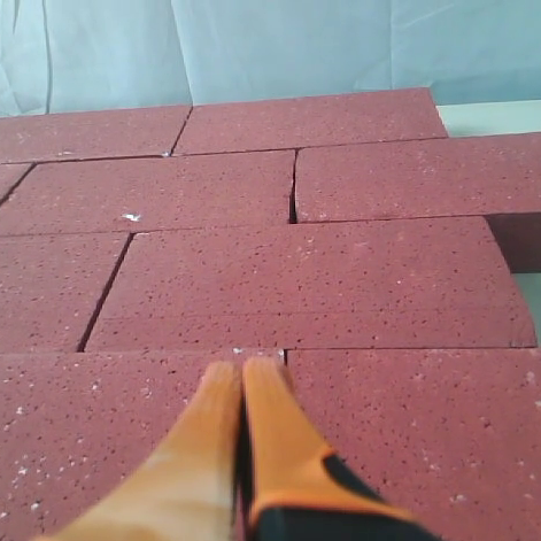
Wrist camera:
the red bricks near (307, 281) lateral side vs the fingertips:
Right
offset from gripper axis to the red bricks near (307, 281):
3.8 centimetres to the right; 6.2 centimetres down
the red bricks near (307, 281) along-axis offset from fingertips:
20.6 centimetres
